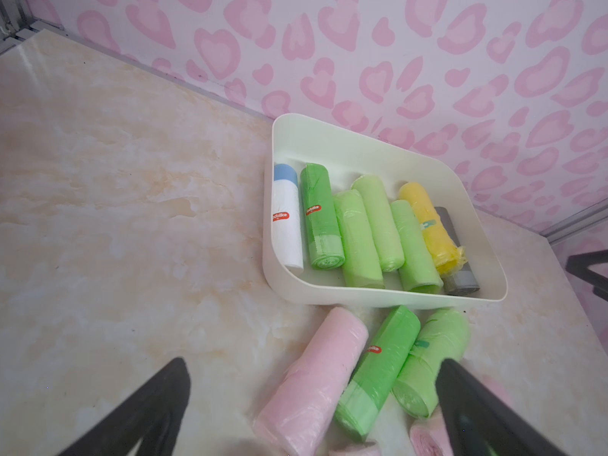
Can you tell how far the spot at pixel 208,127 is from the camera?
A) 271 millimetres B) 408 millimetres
B)

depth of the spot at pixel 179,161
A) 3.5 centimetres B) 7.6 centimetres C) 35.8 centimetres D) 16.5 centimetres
C)

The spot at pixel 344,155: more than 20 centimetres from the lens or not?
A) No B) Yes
B)

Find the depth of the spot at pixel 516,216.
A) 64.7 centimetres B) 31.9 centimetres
A)

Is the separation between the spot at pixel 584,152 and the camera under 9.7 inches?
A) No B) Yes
A)

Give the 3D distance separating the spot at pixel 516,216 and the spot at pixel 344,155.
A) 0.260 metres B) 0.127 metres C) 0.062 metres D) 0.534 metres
D)

